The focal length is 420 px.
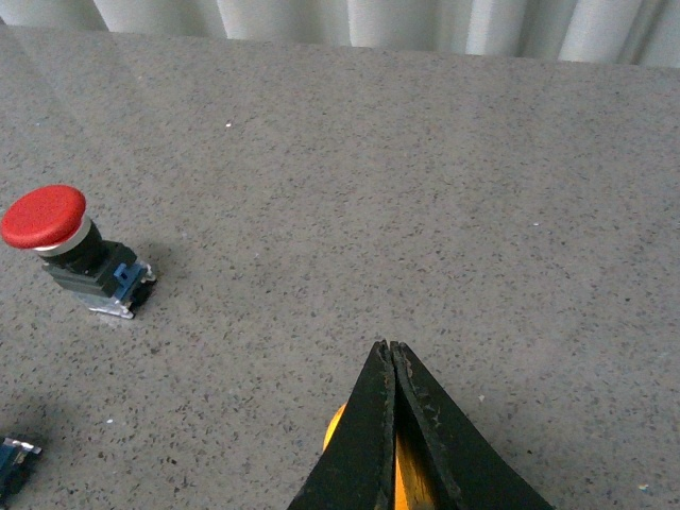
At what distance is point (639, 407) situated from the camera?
19.3 centimetres

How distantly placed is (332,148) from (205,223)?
0.362ft

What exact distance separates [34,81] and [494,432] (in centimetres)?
53.5

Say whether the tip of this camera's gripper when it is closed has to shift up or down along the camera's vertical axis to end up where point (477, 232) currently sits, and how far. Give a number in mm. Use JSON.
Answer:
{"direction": "up", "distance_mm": 40}

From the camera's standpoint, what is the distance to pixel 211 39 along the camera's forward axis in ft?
1.48

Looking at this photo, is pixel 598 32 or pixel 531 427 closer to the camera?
pixel 531 427

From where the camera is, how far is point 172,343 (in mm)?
239

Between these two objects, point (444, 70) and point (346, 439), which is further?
point (444, 70)

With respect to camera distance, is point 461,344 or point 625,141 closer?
point 461,344

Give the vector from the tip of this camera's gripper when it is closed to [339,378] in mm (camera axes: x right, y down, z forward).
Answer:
(-8, 38, 116)

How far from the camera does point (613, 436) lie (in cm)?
18.7

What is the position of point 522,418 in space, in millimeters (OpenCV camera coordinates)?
(85, 74, 196)

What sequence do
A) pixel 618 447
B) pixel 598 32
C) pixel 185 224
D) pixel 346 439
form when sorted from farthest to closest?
pixel 598 32 → pixel 185 224 → pixel 618 447 → pixel 346 439

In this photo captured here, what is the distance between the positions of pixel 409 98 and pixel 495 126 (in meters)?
0.08

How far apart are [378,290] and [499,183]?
116 millimetres

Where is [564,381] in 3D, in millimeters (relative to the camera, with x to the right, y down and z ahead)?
(108, 59, 203)

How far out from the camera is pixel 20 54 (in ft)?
1.57

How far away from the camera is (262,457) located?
0.20 meters

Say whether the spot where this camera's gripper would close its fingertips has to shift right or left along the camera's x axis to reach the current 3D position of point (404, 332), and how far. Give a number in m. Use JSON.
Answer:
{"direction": "right", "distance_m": 0.026}

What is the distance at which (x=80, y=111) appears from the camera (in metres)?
0.40

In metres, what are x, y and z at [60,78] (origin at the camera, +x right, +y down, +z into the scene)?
(-0.294, -0.191, 0.439)

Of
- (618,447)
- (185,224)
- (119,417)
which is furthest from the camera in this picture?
(185,224)

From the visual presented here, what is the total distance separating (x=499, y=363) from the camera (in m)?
0.21

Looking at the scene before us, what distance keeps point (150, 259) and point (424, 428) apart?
25.2cm

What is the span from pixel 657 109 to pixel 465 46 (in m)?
0.17

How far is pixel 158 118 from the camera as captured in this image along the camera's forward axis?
1.229ft

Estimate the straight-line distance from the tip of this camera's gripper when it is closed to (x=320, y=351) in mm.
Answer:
130
